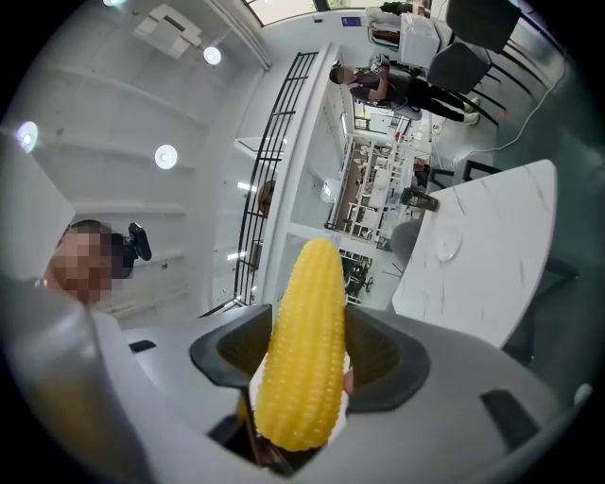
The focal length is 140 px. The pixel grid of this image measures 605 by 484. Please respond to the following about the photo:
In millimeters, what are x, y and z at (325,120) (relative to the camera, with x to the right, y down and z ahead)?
(565, -3433, 3415)

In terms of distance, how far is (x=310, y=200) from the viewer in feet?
13.872

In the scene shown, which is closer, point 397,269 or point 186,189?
point 397,269

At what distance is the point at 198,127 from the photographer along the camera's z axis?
9.913ft

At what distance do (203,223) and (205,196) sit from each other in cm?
87.0

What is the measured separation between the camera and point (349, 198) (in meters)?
6.814

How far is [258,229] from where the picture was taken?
3435 mm

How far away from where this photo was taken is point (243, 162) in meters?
4.619

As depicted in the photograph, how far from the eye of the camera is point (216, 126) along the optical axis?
3.350 metres

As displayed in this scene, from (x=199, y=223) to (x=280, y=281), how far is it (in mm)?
3235

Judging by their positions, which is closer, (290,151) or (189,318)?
(290,151)

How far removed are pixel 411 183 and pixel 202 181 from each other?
5509mm

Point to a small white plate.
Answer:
(444,247)

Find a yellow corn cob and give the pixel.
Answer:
(303, 345)

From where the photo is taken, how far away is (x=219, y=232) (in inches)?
183.53

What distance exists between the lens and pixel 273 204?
280.1 centimetres

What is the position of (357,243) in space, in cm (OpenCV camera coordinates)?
(92.3, 7.7, 246.4)

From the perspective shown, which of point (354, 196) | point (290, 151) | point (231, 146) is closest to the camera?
point (290, 151)

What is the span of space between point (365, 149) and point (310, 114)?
1357 mm
